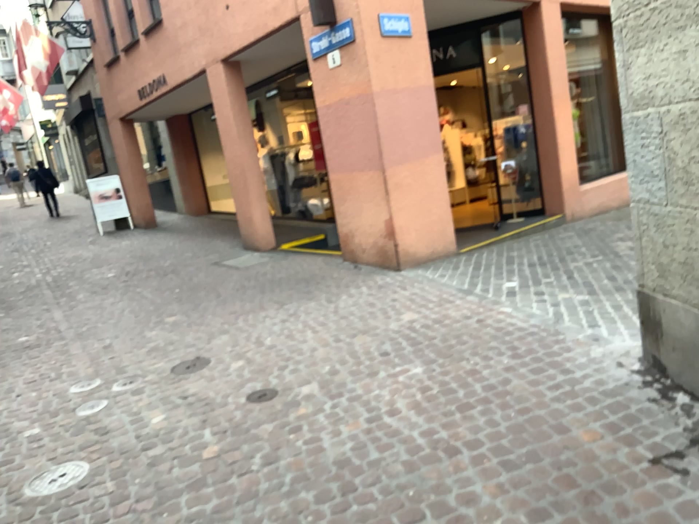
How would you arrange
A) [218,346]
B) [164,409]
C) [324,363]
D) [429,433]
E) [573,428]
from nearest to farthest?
[573,428], [429,433], [164,409], [324,363], [218,346]

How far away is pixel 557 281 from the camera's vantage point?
16.1 ft

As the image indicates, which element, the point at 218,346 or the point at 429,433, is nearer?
the point at 429,433

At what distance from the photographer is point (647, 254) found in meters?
2.86

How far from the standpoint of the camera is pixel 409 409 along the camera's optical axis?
3.08 metres

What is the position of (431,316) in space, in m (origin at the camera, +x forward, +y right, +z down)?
(4.46, 0.67, 0.41)

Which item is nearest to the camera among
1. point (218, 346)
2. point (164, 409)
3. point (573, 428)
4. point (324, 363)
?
point (573, 428)

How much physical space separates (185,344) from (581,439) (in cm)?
322

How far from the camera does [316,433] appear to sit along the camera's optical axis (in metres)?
2.99

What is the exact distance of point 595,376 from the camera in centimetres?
306

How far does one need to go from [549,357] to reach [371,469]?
1.38 meters

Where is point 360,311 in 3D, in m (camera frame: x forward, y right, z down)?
(4.88, 0.14, 0.41)

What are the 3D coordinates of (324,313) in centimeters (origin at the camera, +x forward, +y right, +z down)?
(497, -16, 44)

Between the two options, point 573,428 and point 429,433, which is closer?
point 573,428

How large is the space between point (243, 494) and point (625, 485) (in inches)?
61.4

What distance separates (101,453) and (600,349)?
112 inches

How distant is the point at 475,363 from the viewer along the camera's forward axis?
3.50 m

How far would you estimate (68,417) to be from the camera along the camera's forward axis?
3.71 metres

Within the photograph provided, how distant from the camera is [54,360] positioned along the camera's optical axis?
16.0 ft

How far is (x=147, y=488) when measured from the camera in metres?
2.76

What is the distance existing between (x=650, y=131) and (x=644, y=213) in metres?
0.40

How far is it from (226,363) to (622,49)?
3115 mm
